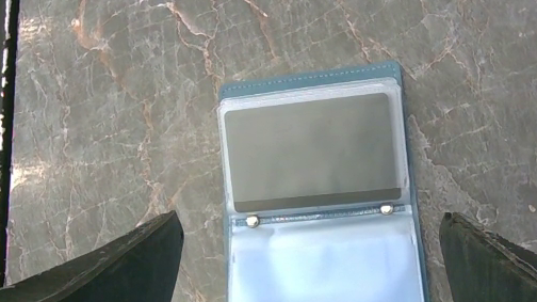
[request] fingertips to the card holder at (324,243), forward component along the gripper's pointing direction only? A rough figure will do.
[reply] The card holder at (324,243): 4cm.
